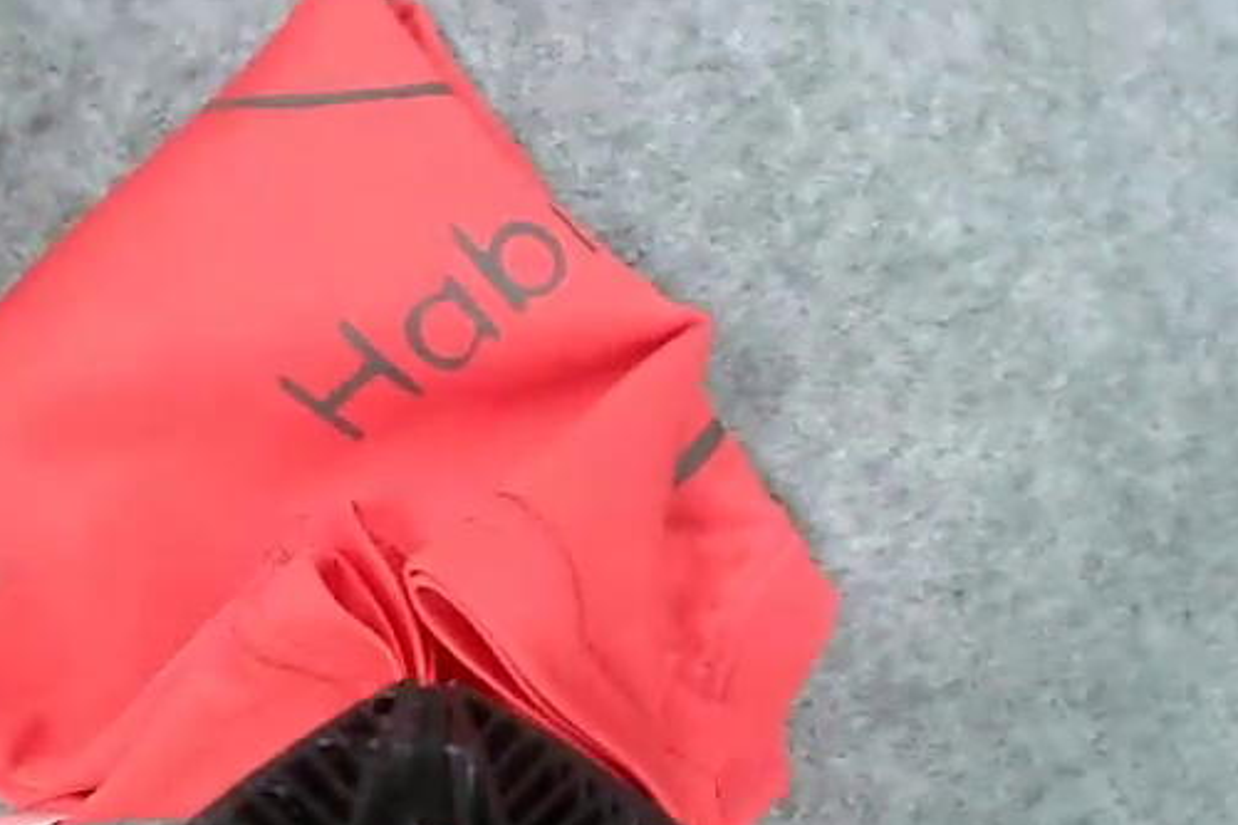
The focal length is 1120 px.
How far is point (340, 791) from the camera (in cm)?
11.0
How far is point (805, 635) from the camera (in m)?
0.210
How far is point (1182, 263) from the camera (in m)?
0.214
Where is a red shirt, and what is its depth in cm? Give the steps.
Pixel: (325, 424)
Edge pixels: (126, 816), (654, 287)
Span in the image = √((654 - 126)² + (816 - 287)²) = 747 px
True span ≈ 12.3 cm
Depth = focal length · true span / span in the image = 1120 · 12.3 / 747 = 18.4 cm
